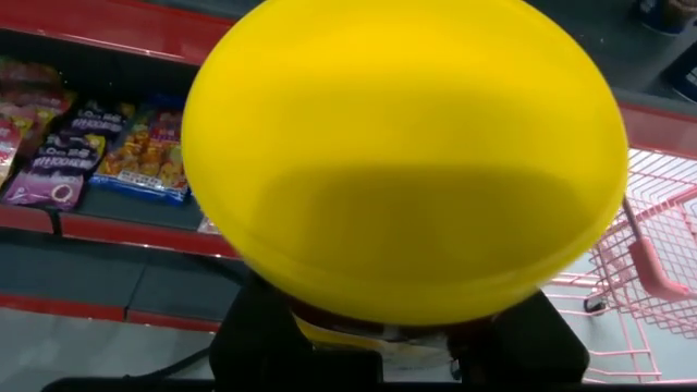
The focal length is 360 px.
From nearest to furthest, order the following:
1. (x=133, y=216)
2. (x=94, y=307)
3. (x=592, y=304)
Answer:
1. (x=133, y=216)
2. (x=94, y=307)
3. (x=592, y=304)

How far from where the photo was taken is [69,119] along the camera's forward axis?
0.702m

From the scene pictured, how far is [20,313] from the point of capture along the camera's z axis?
0.904 metres

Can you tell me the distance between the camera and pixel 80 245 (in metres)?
0.945

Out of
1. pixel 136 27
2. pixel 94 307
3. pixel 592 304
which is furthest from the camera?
pixel 592 304

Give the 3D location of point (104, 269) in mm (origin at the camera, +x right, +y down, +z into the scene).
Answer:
(-613, 193, 919)

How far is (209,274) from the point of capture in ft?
3.124

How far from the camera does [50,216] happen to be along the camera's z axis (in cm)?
61.0

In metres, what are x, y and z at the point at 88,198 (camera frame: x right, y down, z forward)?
(-0.440, 0.010, 0.622)

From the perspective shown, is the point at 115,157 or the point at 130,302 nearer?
the point at 115,157

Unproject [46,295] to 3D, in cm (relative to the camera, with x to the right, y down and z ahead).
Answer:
(-71.3, 24.4, 86.9)

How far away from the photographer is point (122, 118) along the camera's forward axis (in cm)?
71.3

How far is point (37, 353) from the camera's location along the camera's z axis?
2.870 ft

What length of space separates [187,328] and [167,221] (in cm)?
40.4

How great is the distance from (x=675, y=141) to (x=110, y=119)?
860mm

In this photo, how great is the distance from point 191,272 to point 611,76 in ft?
3.092

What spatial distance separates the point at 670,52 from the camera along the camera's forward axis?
0.408m

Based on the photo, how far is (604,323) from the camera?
1.131m

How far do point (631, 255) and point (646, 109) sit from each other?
282 millimetres

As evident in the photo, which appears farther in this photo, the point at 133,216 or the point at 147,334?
the point at 147,334

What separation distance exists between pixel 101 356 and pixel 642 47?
1177 mm

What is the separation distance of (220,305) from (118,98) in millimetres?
526

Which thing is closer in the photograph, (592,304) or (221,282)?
(221,282)
